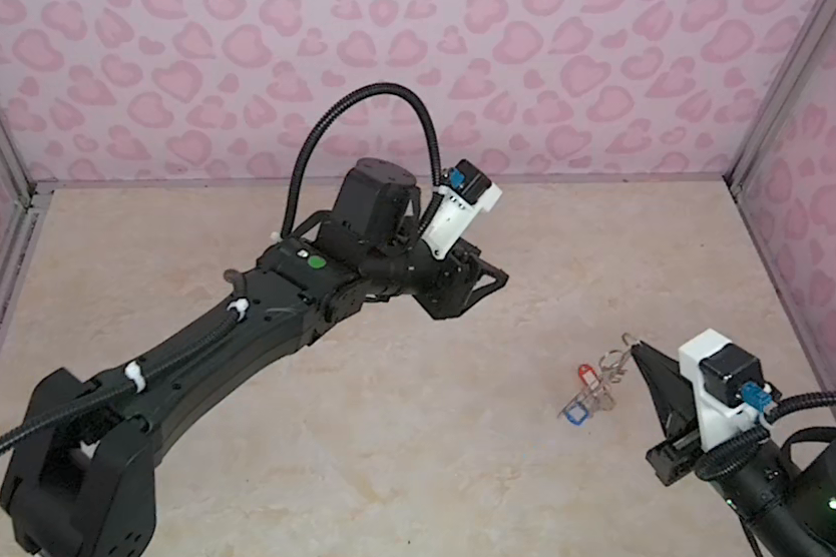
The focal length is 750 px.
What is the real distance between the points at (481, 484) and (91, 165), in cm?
78.8
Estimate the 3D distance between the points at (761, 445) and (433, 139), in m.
0.360
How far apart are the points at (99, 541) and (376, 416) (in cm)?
53.8
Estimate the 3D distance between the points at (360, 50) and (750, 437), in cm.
74.4
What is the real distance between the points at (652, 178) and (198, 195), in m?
0.752
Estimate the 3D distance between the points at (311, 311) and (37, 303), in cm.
65.2
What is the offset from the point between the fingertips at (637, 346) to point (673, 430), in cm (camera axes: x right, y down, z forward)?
1.3, 6.3, -4.3
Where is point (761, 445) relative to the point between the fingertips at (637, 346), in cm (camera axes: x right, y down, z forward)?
5.5, 6.1, -9.5
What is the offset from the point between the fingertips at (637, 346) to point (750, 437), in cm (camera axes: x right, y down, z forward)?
2.0, 4.2, -14.4
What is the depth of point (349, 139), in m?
1.201
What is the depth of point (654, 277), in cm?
110.9
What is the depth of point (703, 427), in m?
0.549
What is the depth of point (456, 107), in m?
1.154
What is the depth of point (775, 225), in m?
1.176
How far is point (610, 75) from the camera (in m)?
1.110
